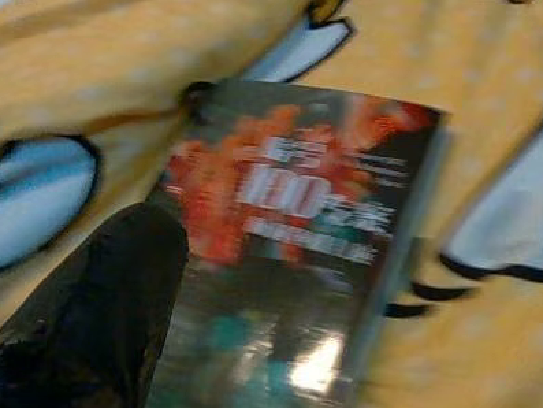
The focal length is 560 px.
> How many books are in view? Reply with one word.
One
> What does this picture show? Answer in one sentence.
It is a blurry view of a book with a dark and red-orange cover lying on yellow patterned fabric.
> Of the surface at x=26, y=315 and the book at pixel x=292, y=300, which sits deeper in the scene?
The book at pixel x=292, y=300
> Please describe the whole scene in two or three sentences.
A glossy paperback with white lettering on a dark and red-orange cover lies on yellow fabric with a bold print in white, blue and black. A dark, rounded gripper finger reaches in from the lower left. The image is blurry, and light reflects off the lower part of the cover.
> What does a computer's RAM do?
It temporarily holds the data and programs the computer is using so they can be reached quickly.
